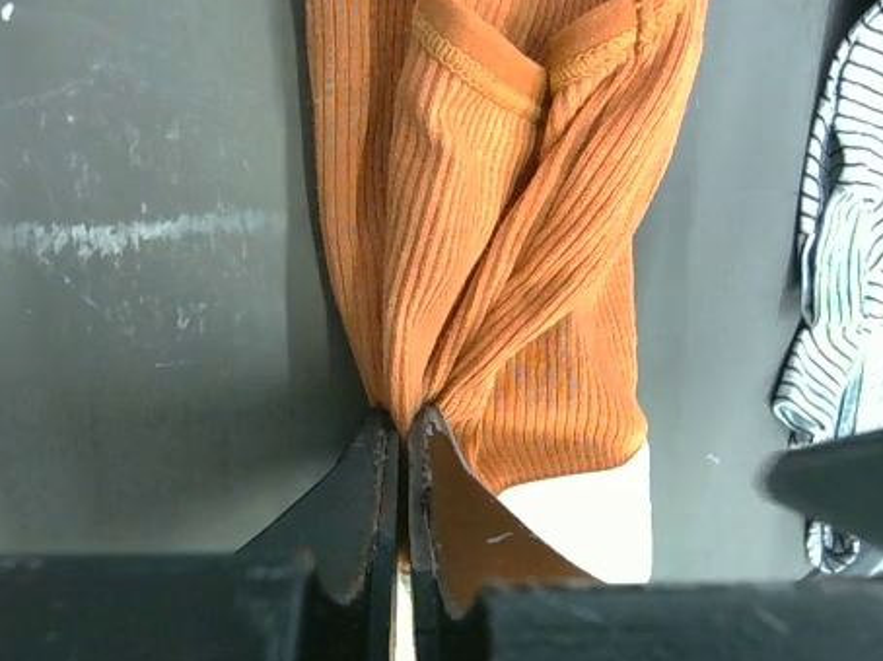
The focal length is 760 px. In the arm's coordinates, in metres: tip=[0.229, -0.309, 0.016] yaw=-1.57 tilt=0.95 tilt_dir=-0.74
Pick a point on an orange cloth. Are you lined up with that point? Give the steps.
Orange cloth: pixel (508, 6)
Where the gripper would land if lowered vertically: (386, 419)
Error right in the image ≈ 0.016 m
Error up in the image ≈ 0.078 m
Image right, in the arm's axes = (cos(yaw), sin(yaw)) = (cos(-1.57), sin(-1.57)) = (0.001, -1.000)
Image up, in the arm's axes = (-sin(yaw), cos(yaw)) = (1.000, 0.001)
Move = error right · image right + error up · image up = 0.016 · (0.001, -1.000) + 0.078 · (1.000, 0.001) = (0.078, -0.016) m
New position = tip + move = (0.229, -0.309) + (0.078, -0.016) = (0.307, -0.325) m
Distance to move = √(0.078² + (-0.016)²) = 0.080 m
Lined up (within 0.02 m)? 0.080 ≥ 0.02, so no
